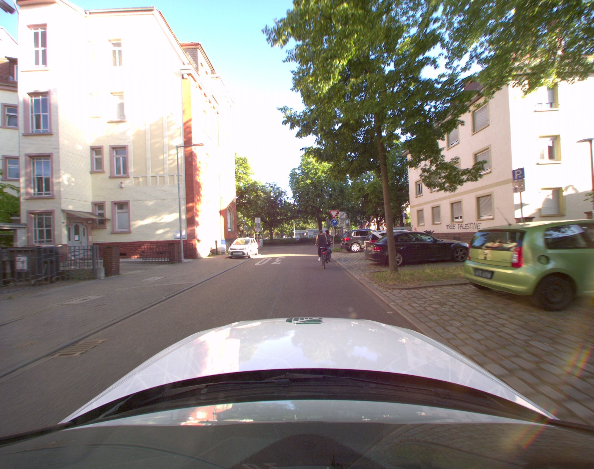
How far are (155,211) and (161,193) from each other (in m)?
1.36

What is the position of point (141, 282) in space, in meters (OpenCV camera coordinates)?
(-5.56, 1.69, 7.76)

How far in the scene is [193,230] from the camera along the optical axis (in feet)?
51.4

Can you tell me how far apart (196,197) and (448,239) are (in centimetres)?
1585

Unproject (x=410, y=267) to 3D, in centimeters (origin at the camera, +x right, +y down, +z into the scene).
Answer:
(398, 124, 812)

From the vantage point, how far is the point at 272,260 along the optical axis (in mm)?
14000

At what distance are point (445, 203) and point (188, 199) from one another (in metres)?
20.6

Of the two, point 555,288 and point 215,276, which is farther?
point 215,276

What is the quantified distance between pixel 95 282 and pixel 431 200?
79.0ft

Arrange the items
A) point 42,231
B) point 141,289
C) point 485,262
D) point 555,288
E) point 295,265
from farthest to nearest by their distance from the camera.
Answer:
point 42,231, point 295,265, point 141,289, point 485,262, point 555,288

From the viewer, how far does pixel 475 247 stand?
15.7 feet

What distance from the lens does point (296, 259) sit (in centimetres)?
1394

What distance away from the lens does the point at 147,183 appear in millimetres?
15974

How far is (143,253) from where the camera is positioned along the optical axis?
15.9 metres

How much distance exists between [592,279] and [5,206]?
101 feet

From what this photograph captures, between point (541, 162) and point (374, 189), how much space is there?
14.4 metres

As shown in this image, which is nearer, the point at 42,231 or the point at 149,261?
the point at 149,261

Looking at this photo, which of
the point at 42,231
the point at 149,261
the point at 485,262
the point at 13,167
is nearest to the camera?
the point at 485,262

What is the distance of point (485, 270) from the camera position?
448 centimetres

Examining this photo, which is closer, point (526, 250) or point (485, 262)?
point (526, 250)

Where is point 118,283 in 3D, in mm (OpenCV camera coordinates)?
(-6193, 1690, 7549)

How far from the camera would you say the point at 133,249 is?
1593cm

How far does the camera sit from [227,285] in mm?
7115
